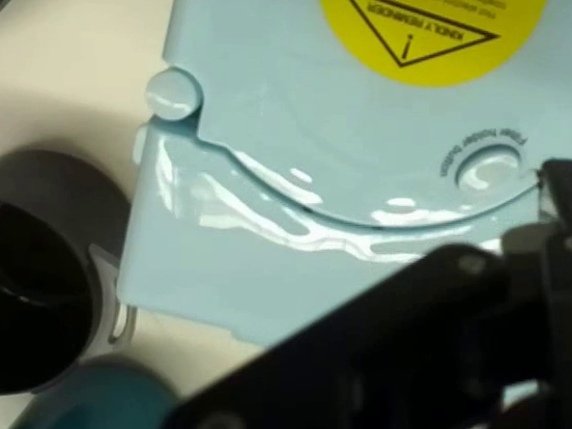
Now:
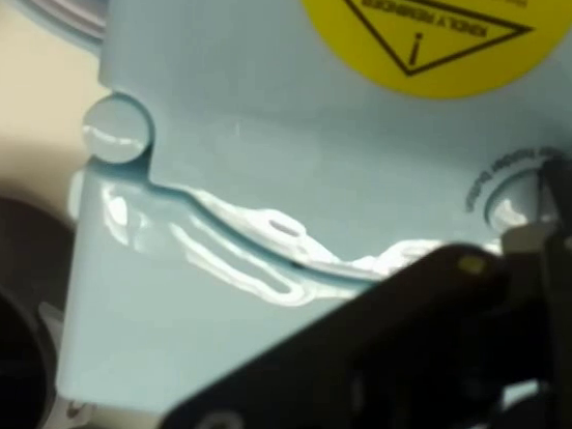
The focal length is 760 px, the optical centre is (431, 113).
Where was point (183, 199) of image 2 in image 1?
[223, 152]
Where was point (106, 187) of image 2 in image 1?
[163, 139]
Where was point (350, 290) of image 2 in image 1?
[351, 236]
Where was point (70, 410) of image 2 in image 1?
[111, 338]
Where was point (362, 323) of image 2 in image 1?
on the gripper
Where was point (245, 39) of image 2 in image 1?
[276, 33]
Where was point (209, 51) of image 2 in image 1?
[249, 40]
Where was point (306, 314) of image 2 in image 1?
[313, 250]
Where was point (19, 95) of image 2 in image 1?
[78, 64]
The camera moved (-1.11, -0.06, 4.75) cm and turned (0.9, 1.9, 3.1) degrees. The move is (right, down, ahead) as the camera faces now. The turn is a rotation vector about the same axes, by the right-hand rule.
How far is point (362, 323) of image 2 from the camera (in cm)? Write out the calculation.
Same point in image 1: it moves with the camera, so can't triangulate
Depth by eye ≈ 10.5 cm
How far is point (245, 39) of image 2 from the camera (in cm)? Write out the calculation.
Same point in image 1: (276, 33)
Lens distortion: small
Without the rotation = (276, 33) rotated by (-0.9, -1.9, -3.1) degrees = (246, 54)
Shift in y = 54 − 39 = 15 px
Pixels from centre = 54 − 113 = -59 px
Depth = (focal length × move down − pixels from centre × move ahead) ÷ shift = (760 × (-0.06) − (-59) × 4.75) ÷ 15 = (-45.6 − (-280.25)) ÷ 15 = 234.65 ÷ 15 = 15.6 cm
